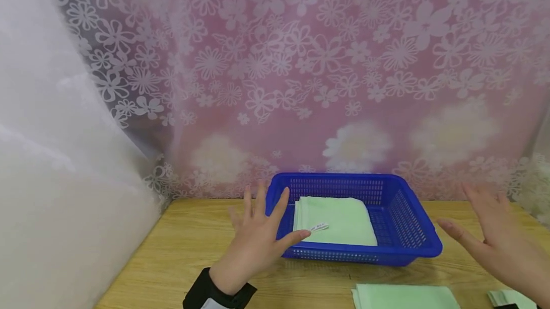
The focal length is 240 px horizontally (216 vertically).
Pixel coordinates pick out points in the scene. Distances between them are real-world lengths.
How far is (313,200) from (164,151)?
1.436 ft

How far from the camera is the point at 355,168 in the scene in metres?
0.678

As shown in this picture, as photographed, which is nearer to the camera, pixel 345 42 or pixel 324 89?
pixel 345 42

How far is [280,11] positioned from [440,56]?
331 millimetres

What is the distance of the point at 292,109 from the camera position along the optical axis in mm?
571

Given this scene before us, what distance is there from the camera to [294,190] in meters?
0.695

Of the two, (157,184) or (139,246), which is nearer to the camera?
(139,246)

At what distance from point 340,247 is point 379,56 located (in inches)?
16.95

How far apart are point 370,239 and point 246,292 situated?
0.302 m

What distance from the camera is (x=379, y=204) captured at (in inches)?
26.98

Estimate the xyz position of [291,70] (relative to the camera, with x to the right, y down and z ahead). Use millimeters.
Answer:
(34, -197, 513)

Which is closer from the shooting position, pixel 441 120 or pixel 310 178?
pixel 441 120

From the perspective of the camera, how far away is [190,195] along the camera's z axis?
785 millimetres

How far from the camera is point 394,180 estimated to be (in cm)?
64.8

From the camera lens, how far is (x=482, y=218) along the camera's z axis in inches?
13.21

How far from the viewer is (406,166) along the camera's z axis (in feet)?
2.088

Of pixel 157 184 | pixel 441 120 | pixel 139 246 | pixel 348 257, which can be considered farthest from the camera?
pixel 157 184

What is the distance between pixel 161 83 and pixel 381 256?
0.622 m

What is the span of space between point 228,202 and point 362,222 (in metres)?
0.399

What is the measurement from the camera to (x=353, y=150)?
642 millimetres

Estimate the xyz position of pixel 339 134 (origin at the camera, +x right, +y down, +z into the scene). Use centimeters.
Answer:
(16.4, -5.6, 61.6)

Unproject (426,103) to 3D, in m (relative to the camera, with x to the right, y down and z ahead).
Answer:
(0.336, -0.127, 0.542)

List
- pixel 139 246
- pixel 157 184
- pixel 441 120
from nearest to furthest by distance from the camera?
pixel 441 120 < pixel 139 246 < pixel 157 184
